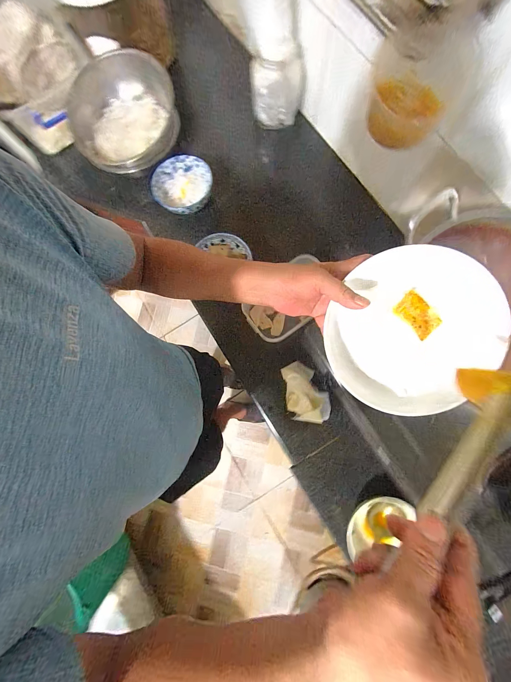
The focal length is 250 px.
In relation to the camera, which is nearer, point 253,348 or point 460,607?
point 460,607

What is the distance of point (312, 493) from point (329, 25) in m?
1.183

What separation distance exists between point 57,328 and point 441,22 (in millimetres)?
586

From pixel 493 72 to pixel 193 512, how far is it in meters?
1.695

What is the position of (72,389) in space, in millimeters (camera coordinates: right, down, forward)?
(-148, 39, 206)

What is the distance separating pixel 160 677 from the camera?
20.9 centimetres

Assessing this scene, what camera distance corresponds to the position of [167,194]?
773 millimetres

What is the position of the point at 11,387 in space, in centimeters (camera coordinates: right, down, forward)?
(-16.3, 3.1, 17.0)

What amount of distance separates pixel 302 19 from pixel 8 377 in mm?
1073

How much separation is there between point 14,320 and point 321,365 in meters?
0.584

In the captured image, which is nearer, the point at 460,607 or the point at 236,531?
the point at 460,607

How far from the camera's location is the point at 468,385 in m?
0.244

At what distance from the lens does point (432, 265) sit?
297 millimetres

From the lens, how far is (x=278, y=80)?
0.734 m

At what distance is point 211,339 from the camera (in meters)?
1.413

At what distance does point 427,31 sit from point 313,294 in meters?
0.399

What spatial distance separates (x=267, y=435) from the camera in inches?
51.52

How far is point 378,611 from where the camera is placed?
6.32 inches

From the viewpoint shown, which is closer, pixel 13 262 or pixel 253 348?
pixel 13 262

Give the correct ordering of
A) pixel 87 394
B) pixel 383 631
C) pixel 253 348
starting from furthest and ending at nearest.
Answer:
pixel 253 348
pixel 87 394
pixel 383 631

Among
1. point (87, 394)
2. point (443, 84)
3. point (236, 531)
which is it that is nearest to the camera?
point (87, 394)

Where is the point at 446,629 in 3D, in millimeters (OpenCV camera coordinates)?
(119, 180, 159)

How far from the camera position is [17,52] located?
802mm
